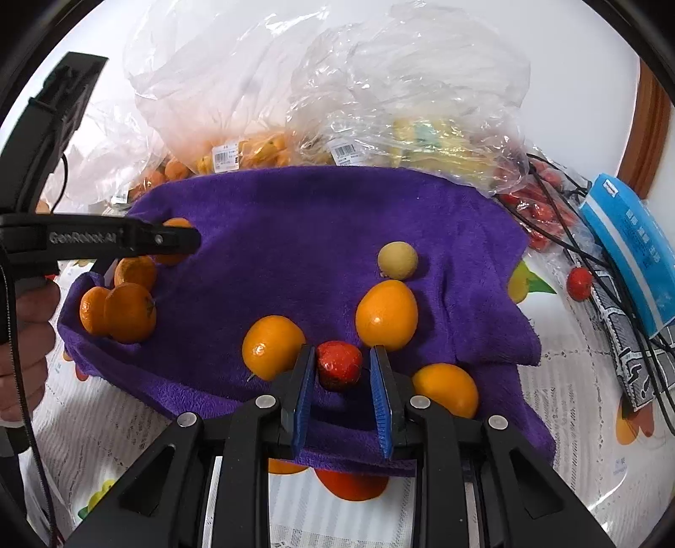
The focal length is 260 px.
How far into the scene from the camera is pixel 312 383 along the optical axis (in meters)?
0.10

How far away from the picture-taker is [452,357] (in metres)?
0.12

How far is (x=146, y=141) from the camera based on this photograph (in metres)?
0.18

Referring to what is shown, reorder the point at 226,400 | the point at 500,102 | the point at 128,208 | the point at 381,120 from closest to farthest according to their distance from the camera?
the point at 226,400 → the point at 500,102 → the point at 381,120 → the point at 128,208

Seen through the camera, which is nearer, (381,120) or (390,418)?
(390,418)

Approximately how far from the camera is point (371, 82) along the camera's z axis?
0.519 feet

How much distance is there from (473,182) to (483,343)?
5.15 inches

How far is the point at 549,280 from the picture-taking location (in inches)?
6.26

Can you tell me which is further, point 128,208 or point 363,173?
point 128,208

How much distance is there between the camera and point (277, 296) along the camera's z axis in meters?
0.17

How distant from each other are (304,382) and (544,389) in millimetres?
142

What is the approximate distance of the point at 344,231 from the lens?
0.20 meters

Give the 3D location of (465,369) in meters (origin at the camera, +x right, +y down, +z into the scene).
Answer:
(0.062, 0.042, 0.117)

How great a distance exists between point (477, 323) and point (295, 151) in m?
0.23

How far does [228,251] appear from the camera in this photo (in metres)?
0.20

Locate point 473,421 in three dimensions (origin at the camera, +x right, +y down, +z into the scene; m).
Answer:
(0.044, 0.045, 0.071)

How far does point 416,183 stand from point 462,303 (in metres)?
0.11

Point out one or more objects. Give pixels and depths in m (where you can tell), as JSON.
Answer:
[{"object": "small red fruit", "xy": [579, 283]}, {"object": "blue packet", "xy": [633, 240]}, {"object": "pale round fruit", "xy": [398, 260], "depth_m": 0.156}]
